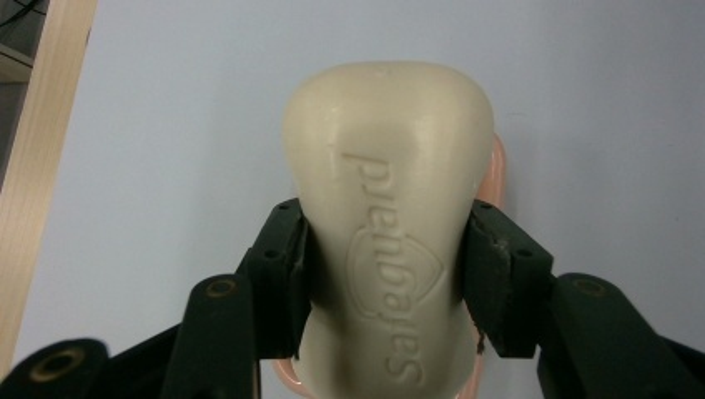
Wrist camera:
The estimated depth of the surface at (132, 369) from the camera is 6.1 cm.
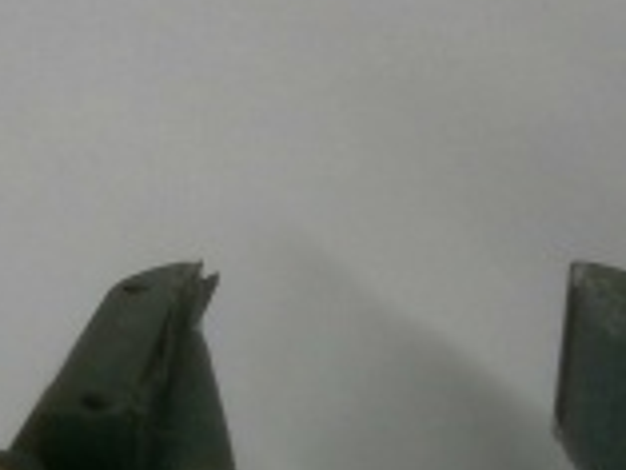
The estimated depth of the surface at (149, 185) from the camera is 15.2 cm.
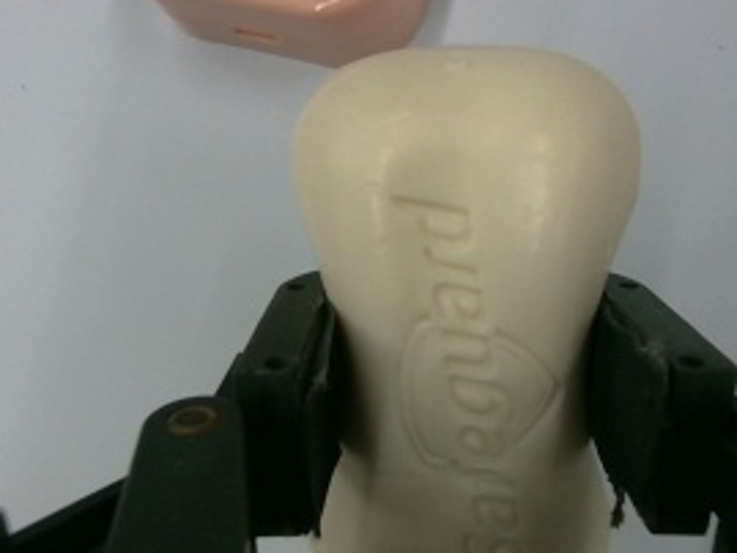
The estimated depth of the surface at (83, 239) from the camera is 20.7 cm.
